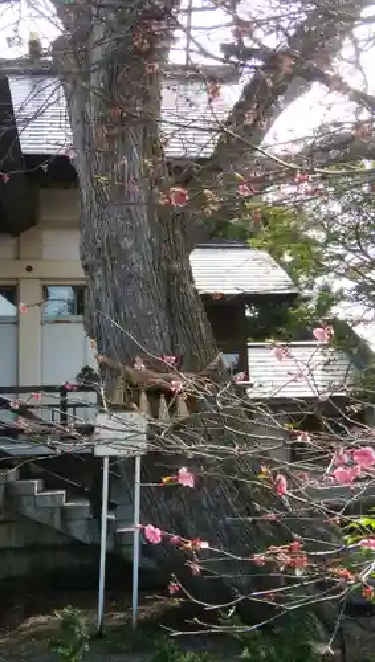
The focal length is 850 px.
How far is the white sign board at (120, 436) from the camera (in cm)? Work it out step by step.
Edges: (93, 433), (147, 433)
Actual size ≈ 32.0 cm
Size in pixels = 147 − 93 = 54 px
Distance = focal length × actual size ÷ size in pixels = 850 × 32.0 ÷ 54 = 503.7 cm
